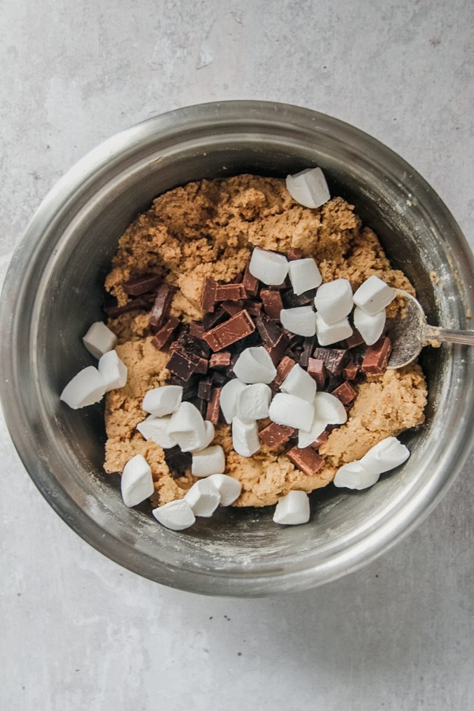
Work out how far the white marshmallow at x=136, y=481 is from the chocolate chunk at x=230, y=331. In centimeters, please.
8.7

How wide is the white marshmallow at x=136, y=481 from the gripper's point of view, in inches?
0.6

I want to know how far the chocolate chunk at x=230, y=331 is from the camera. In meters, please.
0.431

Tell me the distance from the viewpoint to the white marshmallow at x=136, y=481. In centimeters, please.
41.6

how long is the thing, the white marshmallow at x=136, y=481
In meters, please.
0.025

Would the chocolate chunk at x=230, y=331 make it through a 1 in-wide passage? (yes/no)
yes

